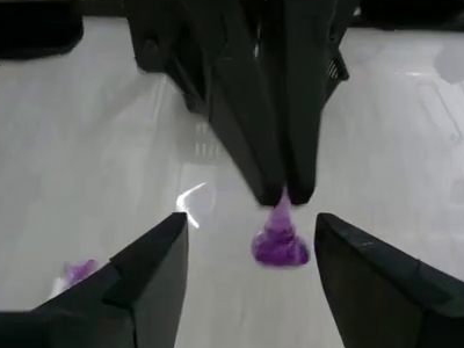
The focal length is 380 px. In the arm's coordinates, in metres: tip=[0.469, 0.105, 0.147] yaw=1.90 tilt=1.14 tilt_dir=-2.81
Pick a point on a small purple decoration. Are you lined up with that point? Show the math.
Small purple decoration: pixel (280, 247)
Spot straight below the gripper: (262, 235)
Offset right in the picture: about 0.003 m
Offset up in the picture: about -0.010 m
Picture right, in the arm's axes = (cos(yaw), sin(yaw)) = (cos(1.90), sin(1.90)) = (-0.323, 0.946)
Picture up, in the arm's axes = (-sin(yaw), cos(yaw)) = (-0.946, -0.323)
Move = offset right * picture right + offset up * picture up = 0.003 * (-0.323, 0.946) + (-0.010) * (-0.946, -0.323) = (0.008, 0.006) m
Goal = tip + move = (0.469, 0.105) + (0.008, 0.006) = (0.477, 0.111) m
Length of the move = sqrt(0.008^2 + 0.006^2) = 0.010 m
Lined up (within 0.02 m)? 0.010 < 0.02, so yes
